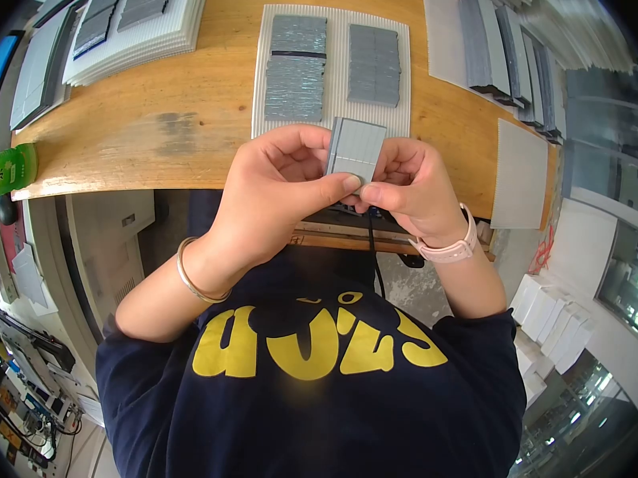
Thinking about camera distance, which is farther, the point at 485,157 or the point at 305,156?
the point at 485,157

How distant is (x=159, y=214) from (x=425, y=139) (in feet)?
3.25

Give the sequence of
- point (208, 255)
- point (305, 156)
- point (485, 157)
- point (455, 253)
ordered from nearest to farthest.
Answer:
1. point (208, 255)
2. point (305, 156)
3. point (455, 253)
4. point (485, 157)

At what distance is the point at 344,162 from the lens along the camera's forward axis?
0.494 feet

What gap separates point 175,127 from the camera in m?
0.19

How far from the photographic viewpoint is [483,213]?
280 mm

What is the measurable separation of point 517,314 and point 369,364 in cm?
199.2

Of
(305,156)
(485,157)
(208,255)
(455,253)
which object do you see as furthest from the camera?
(485,157)

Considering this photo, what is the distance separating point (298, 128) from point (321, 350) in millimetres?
175

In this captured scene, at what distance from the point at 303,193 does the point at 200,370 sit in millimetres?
152

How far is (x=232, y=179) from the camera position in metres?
0.15

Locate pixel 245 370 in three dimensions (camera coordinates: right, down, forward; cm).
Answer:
(-5.5, 9.8, 15.7)

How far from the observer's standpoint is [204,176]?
0.21 meters

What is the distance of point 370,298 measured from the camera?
255 mm

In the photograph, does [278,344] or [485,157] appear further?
[485,157]

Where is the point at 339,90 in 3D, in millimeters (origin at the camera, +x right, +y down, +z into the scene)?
(20, -143, 203)

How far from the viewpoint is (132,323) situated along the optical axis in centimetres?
17.9

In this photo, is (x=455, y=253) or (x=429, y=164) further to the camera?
(x=455, y=253)

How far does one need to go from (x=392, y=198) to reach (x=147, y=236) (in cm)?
104.0

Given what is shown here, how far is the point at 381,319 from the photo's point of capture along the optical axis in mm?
222

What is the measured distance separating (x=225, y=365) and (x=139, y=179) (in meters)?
0.20

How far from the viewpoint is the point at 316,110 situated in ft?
0.67

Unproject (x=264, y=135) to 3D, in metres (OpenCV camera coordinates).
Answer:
(-0.035, -0.066, 0.144)
